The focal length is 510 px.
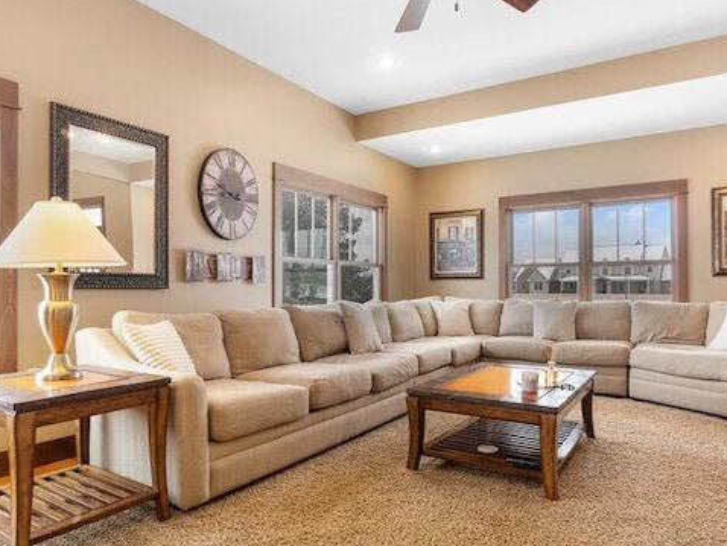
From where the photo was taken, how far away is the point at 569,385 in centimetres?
297

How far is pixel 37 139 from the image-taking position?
3008mm

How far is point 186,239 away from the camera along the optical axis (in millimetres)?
3885

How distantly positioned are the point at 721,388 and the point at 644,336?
3.54 ft

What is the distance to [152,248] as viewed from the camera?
11.9ft

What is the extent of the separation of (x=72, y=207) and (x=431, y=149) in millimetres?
4604

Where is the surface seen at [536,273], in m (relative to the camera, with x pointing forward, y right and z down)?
(6.36, 2.15, 0.00)

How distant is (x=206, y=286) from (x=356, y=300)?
7.63ft

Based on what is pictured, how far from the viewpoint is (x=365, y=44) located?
4.19 metres

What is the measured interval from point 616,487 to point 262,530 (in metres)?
1.75

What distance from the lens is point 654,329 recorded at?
16.1ft

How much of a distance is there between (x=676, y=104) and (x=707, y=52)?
668mm

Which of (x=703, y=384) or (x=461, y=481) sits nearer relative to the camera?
(x=461, y=481)

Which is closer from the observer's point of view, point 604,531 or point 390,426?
point 604,531

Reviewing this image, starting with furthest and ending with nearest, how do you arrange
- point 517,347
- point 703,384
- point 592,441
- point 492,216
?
1. point 492,216
2. point 517,347
3. point 703,384
4. point 592,441

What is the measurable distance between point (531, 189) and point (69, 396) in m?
5.60

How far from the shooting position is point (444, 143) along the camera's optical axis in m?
5.95

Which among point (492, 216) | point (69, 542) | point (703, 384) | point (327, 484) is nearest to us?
point (69, 542)

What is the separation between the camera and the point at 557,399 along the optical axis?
265cm

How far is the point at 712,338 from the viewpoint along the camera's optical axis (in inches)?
183

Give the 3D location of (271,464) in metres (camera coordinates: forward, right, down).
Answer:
(2.71, -0.49, 1.02)

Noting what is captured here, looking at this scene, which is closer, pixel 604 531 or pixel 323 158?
pixel 604 531

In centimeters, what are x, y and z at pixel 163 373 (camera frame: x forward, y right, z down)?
(241, -94, 48)
